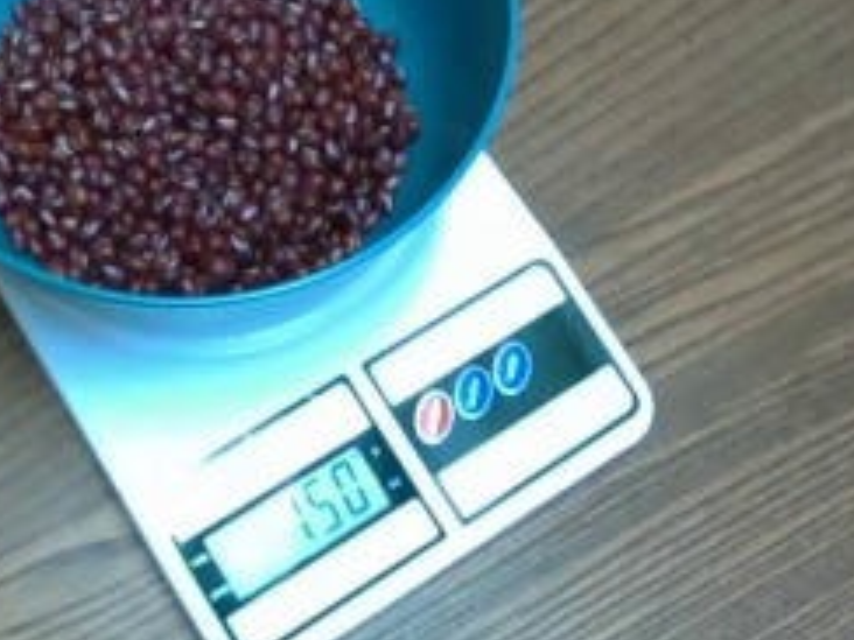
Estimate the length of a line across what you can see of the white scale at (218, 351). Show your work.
Physical span ≈ 15.1 cm
Edge pixels: (115, 484), (538, 223)
Span in the image = √((538 - 115)² + (484 - 223)²) = 497 px
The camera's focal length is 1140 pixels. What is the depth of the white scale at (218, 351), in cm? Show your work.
Distance from the camera = focal length · physical span / span in the image = 1140 · 15.1 / 497 = 34.6 cm
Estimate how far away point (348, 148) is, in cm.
32.4
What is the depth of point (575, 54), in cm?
40.2
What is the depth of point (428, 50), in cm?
33.1
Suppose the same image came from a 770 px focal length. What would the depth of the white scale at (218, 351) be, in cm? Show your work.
Distance from the camera = focal length · physical span / span in the image = 770 · 15.1 / 497 = 23.4 cm
